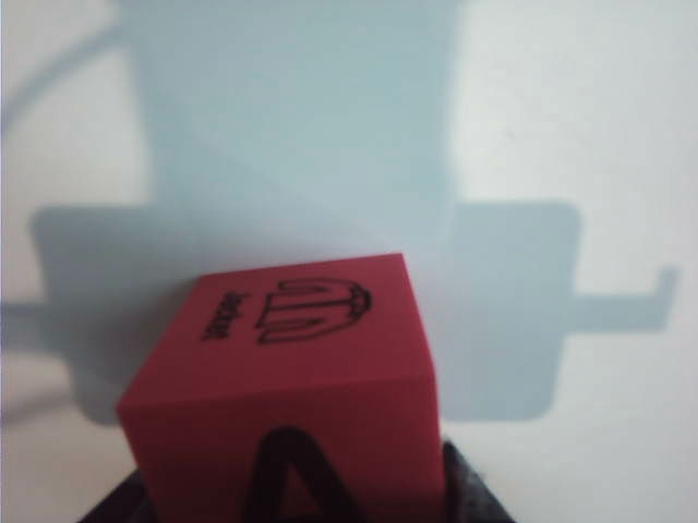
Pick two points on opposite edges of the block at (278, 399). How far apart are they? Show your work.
Real span ≈ 4.9 cm
Edge pixels: (119, 414), (434, 385)
Span in pixels = √((434 − 119)² + (414 − 385)²) = 316 px
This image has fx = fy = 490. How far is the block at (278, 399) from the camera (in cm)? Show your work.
Depth = focal length × real span ÷ span in pixels = 490 × 4.9 ÷ 316 = 7.6 cm
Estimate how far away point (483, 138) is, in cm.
11.5
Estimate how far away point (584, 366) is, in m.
0.140
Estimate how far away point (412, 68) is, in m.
0.109
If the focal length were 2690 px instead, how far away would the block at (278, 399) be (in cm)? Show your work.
Depth = focal length × real span ÷ span in pixels = 2690 × 4.9 ÷ 316 = 41.7 cm
